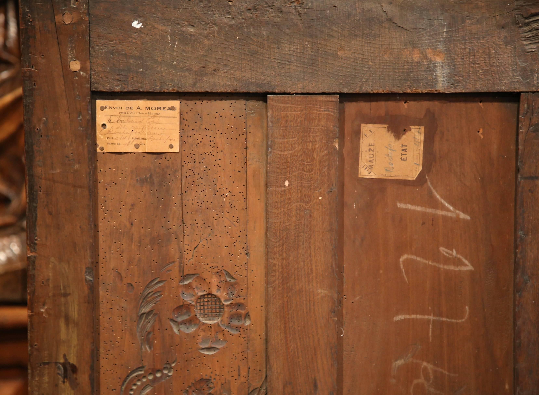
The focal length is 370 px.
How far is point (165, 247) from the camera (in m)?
0.487
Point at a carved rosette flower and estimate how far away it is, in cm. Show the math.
Position in the image: (209, 310)
Edge pixels: (209, 354), (213, 274)
Apparent size = √((213 - 209)² + (354 - 274)²) = 80 px
True size ≈ 10.4 cm
Distance = focal length · true size / apparent size = 370 · 10.4 / 80 = 48.1 cm
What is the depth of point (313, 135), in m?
0.482
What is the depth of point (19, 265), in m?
0.567
